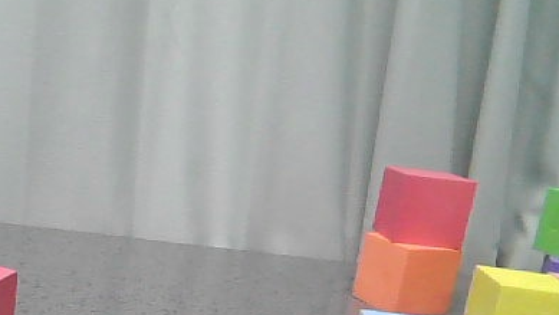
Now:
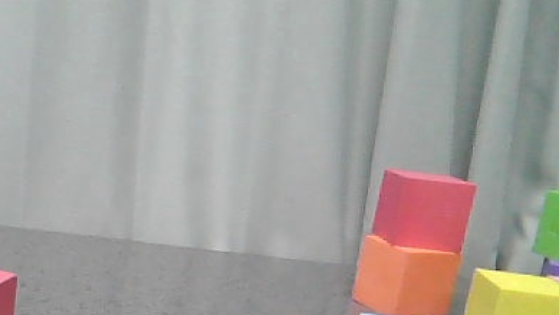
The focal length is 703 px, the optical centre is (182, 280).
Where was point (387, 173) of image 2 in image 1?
[387, 170]
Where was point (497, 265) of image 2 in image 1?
[498, 262]
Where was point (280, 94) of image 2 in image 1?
[281, 91]
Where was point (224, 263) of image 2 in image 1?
[225, 261]
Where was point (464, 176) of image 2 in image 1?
[465, 173]
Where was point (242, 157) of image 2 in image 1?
[242, 154]
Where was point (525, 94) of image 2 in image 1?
[525, 91]
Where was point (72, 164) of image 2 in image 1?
[72, 161]
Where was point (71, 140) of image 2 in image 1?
[71, 137]
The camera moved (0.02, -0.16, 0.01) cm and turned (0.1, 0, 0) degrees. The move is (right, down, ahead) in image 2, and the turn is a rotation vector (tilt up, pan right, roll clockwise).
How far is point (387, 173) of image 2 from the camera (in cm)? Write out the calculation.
Match in image 1: (387, 170)
Lens distortion: small
With the camera's turn undone = (387, 170) rotated by (-0.1, 0, 0) degrees = (387, 171)
Shift in y = 171 - 173 = -2 px, too small to triangulate
Depth ≈ 63.3 cm
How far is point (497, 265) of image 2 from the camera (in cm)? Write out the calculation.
Match in image 1: (498, 262)
Lens distortion: small
With the camera's turn undone = (498, 262) rotated by (-0.1, 0, 0) degrees = (498, 263)
Shift in y = 263 - 265 = -2 px, too small to triangulate
Depth ≈ 83.0 cm
